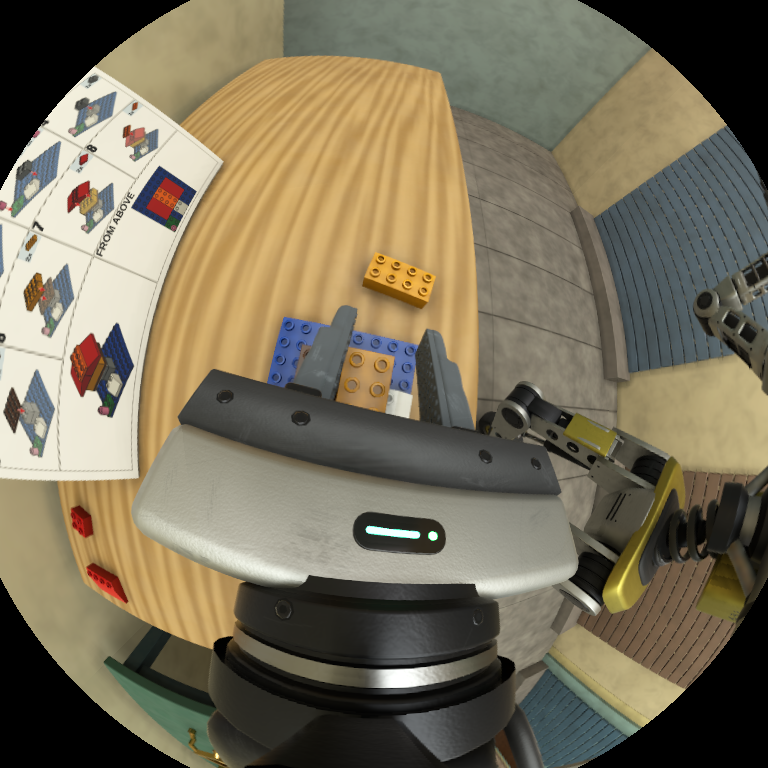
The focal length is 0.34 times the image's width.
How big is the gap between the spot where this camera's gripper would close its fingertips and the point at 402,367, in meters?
0.08

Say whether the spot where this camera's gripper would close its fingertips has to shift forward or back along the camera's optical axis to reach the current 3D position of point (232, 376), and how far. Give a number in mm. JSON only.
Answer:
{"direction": "back", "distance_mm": 88}

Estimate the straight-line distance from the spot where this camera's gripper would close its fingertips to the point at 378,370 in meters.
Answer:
0.03

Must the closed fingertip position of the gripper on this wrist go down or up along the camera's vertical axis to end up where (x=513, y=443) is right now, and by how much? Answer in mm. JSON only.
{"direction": "down", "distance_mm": 49}

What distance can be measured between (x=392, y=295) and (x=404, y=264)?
0.03m

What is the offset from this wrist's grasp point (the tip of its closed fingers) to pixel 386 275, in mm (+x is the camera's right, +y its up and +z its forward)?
(0, 70, 77)

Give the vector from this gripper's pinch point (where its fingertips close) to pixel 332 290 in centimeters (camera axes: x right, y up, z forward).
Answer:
(-5.2, 6.0, 8.6)

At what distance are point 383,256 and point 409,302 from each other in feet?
0.17

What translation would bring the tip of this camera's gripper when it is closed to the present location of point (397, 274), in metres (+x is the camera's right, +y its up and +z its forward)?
(0.010, 0.072, 0.079)

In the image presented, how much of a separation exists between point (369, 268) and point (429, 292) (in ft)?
0.20

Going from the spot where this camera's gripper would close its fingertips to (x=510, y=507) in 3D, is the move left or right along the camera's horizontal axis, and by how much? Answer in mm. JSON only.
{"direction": "right", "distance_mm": 30}

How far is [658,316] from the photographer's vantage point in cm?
90.7

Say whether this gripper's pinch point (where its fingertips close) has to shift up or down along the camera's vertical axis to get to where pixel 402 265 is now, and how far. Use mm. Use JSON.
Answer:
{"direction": "up", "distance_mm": 83}

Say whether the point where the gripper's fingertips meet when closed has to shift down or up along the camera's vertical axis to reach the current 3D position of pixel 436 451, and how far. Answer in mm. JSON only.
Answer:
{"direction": "down", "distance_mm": 48}

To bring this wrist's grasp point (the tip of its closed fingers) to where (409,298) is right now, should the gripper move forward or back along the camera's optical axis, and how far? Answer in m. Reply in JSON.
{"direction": "forward", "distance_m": 0.086}

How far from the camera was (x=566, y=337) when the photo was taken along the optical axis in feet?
3.96

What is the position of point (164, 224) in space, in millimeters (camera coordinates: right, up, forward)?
(-248, 180, 177)

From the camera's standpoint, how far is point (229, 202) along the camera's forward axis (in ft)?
0.73

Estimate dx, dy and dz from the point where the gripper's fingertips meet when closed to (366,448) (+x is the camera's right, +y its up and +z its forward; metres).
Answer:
(-0.006, -0.045, -0.091)

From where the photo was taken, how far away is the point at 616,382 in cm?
128.1
